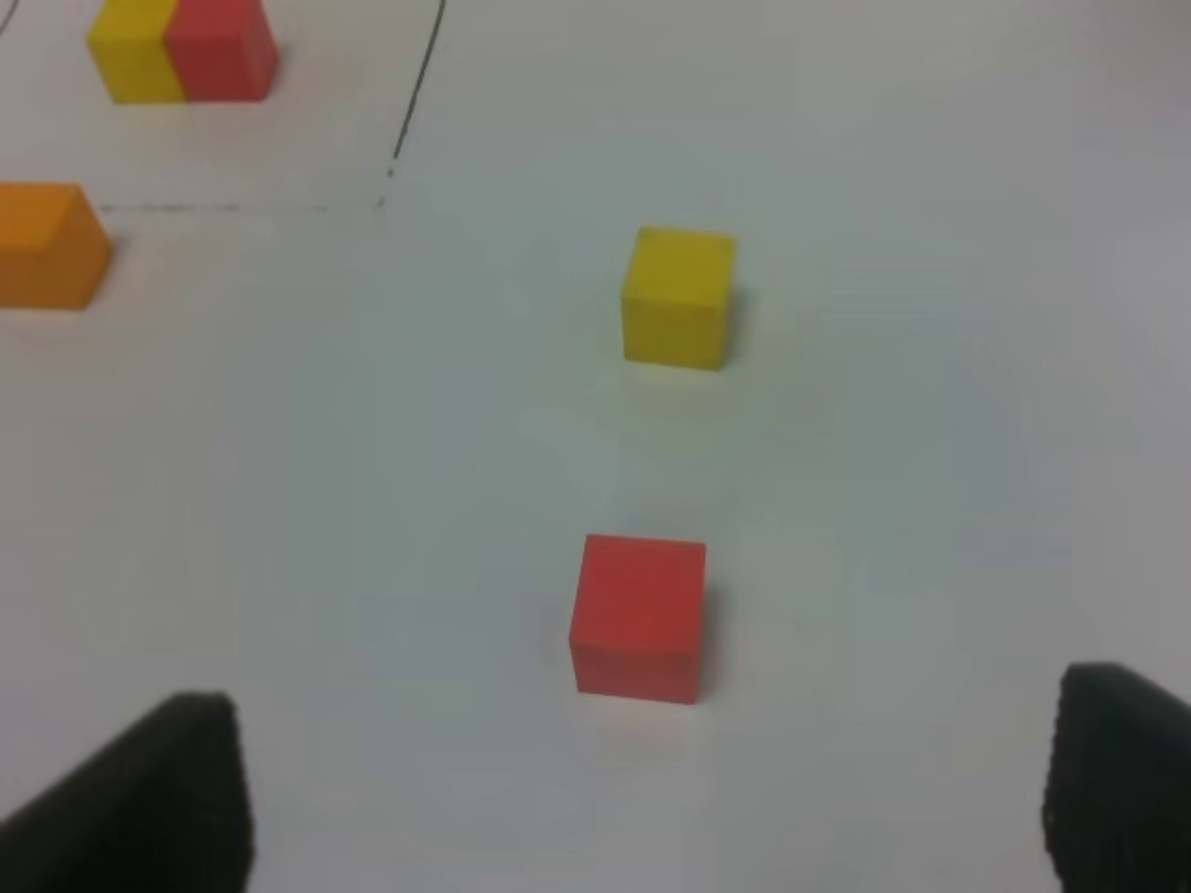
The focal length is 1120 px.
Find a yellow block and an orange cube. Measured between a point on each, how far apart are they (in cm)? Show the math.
Yellow block: at (680, 270), depth: about 44.8 cm
Orange cube: at (56, 250), depth: about 48.4 cm
Difference across the image: about 26.4 cm
Depth difference = 48.4 - 44.8 = 3.6 cm
Total distance = sqrt(difference across the image^2 + depth difference^2) = sqrt(26.4^2 + 3.6^2) = 26.6 cm
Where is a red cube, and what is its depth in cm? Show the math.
Pixel: (639, 603)
Edge pixels: (631, 697), (643, 541)
Span in pixels = sqrt((643 - 631)^2 + (697 - 541)^2) = 156 px
True span: about 5.2 cm
Distance from the camera = focal length * true span / span in pixels = 1120 * 5.2 / 156 = 37.3 cm
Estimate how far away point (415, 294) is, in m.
0.504
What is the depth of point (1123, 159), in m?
0.534
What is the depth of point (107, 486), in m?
0.445
